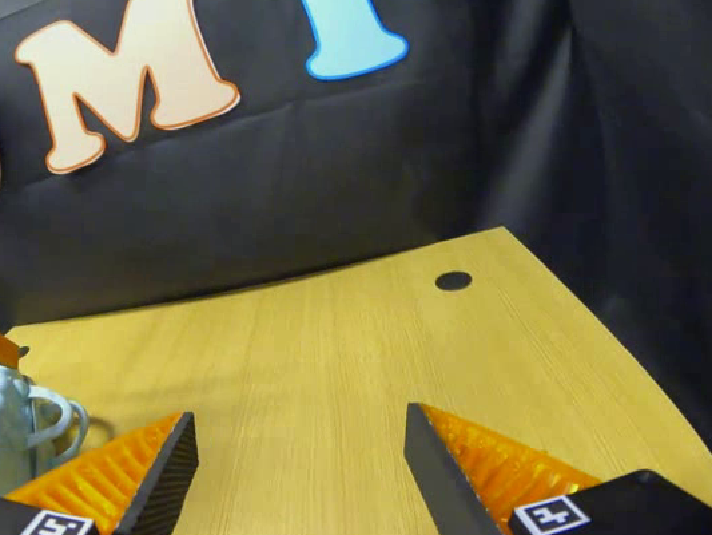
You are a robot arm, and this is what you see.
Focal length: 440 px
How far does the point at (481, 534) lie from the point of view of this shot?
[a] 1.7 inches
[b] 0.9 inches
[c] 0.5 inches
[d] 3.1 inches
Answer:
d
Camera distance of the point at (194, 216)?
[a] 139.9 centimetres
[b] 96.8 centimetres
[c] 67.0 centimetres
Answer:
c
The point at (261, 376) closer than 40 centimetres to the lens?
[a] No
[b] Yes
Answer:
a
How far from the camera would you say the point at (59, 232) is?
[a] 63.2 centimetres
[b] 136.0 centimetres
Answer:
a
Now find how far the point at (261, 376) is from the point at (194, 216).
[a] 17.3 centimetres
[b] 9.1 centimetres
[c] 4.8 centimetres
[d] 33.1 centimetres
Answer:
d
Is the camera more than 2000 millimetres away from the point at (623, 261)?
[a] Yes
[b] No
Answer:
b
